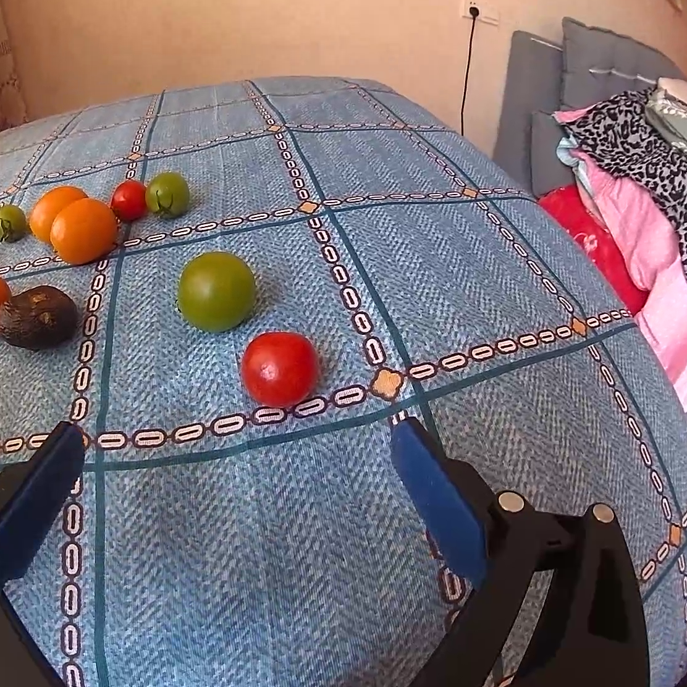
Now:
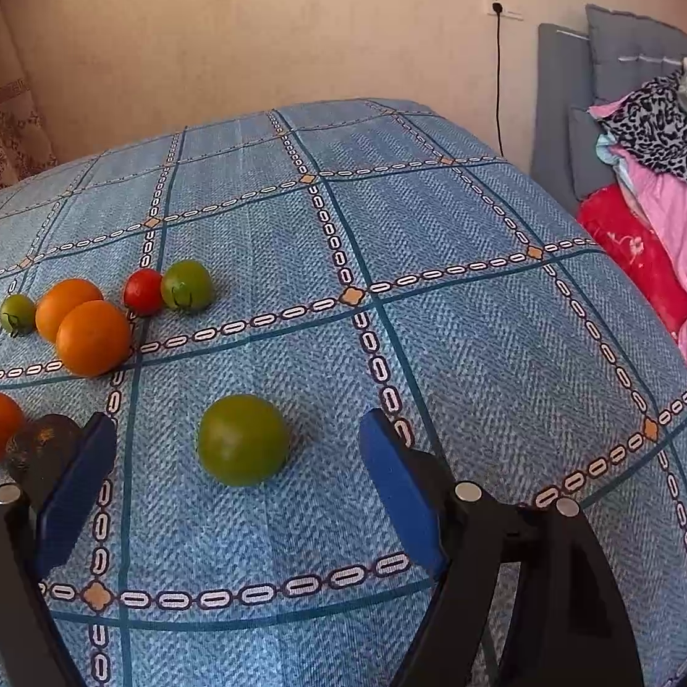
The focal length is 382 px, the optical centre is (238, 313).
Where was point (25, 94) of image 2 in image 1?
[7, 56]
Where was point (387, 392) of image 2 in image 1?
[336, 269]
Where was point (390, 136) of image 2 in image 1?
[350, 104]
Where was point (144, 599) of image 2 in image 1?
[120, 440]
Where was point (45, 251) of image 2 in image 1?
[32, 180]
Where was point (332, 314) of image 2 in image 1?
[290, 219]
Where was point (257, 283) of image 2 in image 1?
[228, 197]
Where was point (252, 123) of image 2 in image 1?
[228, 89]
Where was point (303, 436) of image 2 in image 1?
[265, 298]
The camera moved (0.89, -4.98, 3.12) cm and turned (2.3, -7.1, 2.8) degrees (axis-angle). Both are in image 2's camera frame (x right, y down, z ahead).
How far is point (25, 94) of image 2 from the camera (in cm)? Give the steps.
Same point in image 1: (7, 56)
Lens distortion: too large to triangulate
Estimated depth ~ 85.8 cm
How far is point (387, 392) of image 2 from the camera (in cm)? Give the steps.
Same point in image 1: (336, 269)
Lens distortion: too large to triangulate
Estimated depth ~ 14.6 cm
